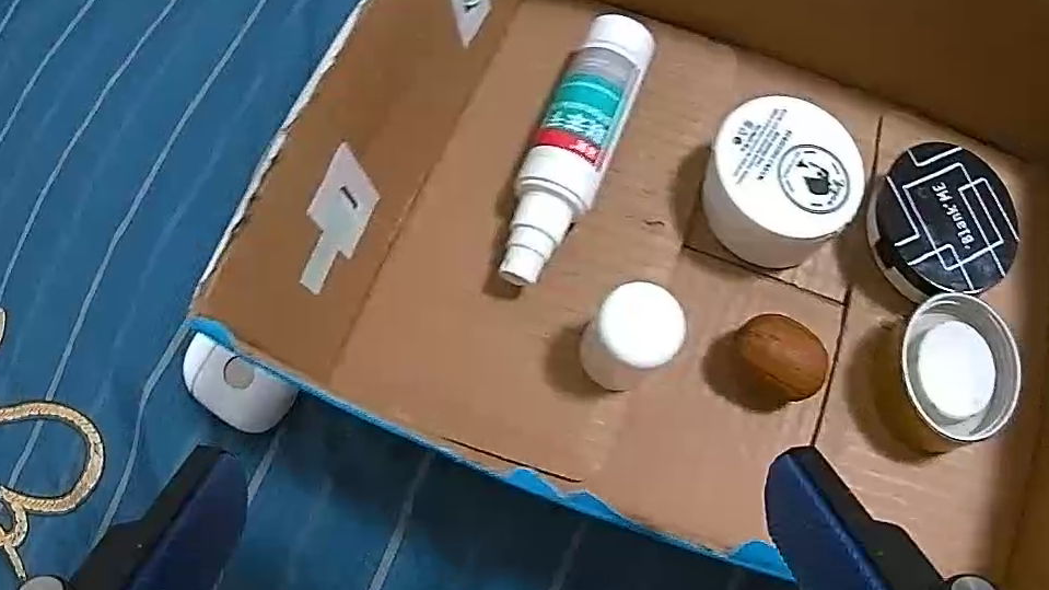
If I put my fingers on the right side of the silver-lidded amber jar seen at (959,371), from the camera's view, are they between the silver-lidded amber jar seen at (959,371) and the white spray bottle seen at (580,139)?
[A] yes
[B] no
[B] no
After a 180-degree roll of the camera about its lens axis, is the white spray bottle seen at (580,139) pictured to the right or left of the silver-lidded amber jar seen at (959,371)?
[A] left
[B] right
[B] right
If this photo were printed on thin paper and viewed from the back against a light, which side would the blue striped cloth seen at (38,128) be on, right or left?
[A] left
[B] right
[B] right
